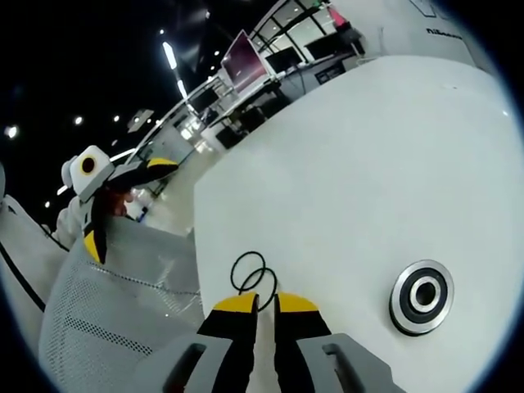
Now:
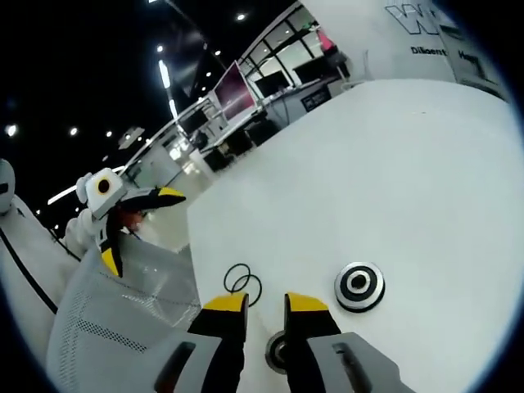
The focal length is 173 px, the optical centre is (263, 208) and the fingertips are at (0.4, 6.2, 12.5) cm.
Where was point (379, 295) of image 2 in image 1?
[446, 314]
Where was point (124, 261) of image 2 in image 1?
[110, 247]
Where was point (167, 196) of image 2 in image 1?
[157, 167]
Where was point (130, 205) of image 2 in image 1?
[119, 184]
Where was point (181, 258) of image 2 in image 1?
[188, 243]
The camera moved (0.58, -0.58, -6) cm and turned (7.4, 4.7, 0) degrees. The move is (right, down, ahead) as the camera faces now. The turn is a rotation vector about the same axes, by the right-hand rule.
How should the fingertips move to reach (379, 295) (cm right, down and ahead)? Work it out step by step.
Match in image 1: (446, 314)
Lens distortion: too large to triangulate
Depth by eye ≈ 9.8 cm
Right of the camera ≈ 8.9 cm
Down from the camera ≈ 6.6 cm
From the fingertips = (right, down, depth) - fingertips = (8.9, 6.6, 9.8) - (0.4, 6.2, 12.5) = (8.5, 0.4, -2.7) cm
Between the fingers? no
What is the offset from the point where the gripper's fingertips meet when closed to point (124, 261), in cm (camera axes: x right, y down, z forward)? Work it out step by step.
Match in image 1: (110, 247)
Lens distortion: too large to triangulate
Depth by eye ≈ 21.3 cm
Right of the camera ≈ -23.8 cm
Down from the camera ≈ 9.0 cm
From the fingertips = (right, down, depth) - fingertips = (-23.8, 9.0, 21.3) - (0.4, 6.2, 12.5) = (-24.2, 2.8, 8.8) cm
Between the fingers? no
